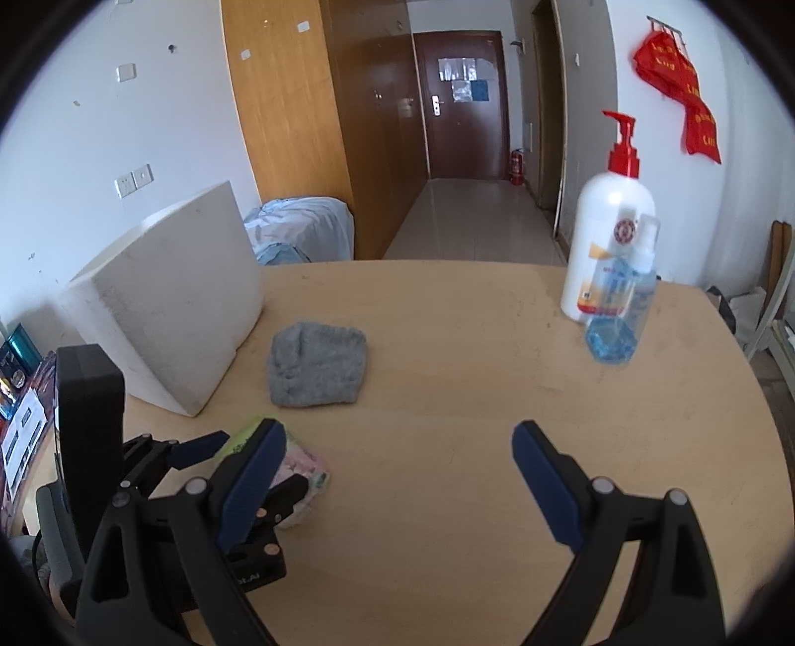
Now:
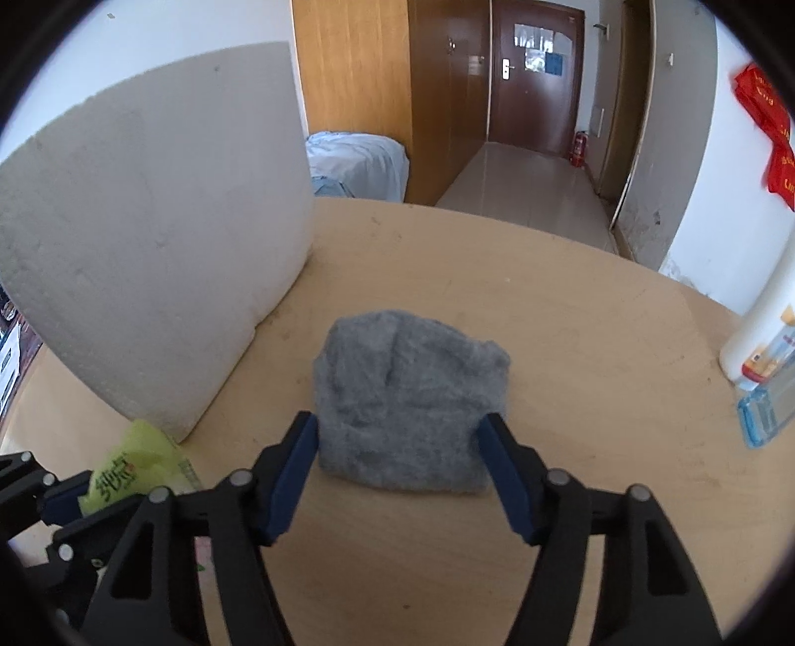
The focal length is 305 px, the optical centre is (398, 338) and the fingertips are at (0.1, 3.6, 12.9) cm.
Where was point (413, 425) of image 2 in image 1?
[314, 373]
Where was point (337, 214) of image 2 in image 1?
[280, 278]
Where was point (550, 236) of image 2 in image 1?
[423, 261]
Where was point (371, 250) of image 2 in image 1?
[301, 297]
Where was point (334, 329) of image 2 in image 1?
[274, 337]
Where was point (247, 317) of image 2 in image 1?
[230, 342]
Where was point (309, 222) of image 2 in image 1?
[260, 284]
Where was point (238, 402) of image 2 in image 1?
[230, 387]
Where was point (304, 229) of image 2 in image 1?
[257, 289]
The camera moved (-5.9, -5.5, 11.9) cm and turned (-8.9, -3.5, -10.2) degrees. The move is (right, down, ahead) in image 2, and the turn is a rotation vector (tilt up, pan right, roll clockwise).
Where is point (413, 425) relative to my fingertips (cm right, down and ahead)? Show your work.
In image 1: (314, 373)
Lens distortion: small
Corrected for the turn = (314, 373) rotated by (8.9, 3.5, 10.2) degrees = (333, 312)
Shift in y = 312 - 425 = -113 px
Pixels from centre = 312 - 338 = -26 px
Depth = (focal length × move down - pixels from centre × move ahead) / shift = (305 × (-5.5) - (-26) × 11.9) / (-113) = (-1677.5 - (-309.4)) / (-113) = -1368.1 / (-113) = 12.1 cm
Right of the camera = (x - centre x) × depth / focal length = (413 - 398) × 12.1 / 305 = 0.6 cm
Down from the camera = (y - centre y) × depth / focal length = (425 - 338) × 12.1 / 305 = 3.5 cm
From the fingertips = (right, down, depth) - fingertips = (0.6, 3.5, 12.1) - (0.1, 3.6, 12.9) = (0.5, -0.1, -0.8) cm
Between the fingers? yes
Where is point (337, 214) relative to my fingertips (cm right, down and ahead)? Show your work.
In image 1: (280, 278)
Lens distortion: too large to triangulate
Depth ≈ 26.1 cm
Right of the camera ≈ -5.6 cm
Down from the camera ≈ -11.4 cm
From the fingertips = (right, down, depth) - fingertips = (-5.6, -11.4, 26.1) - (0.1, 3.6, 12.9) = (-5.7, -15.0, 13.2) cm
Between the fingers? no
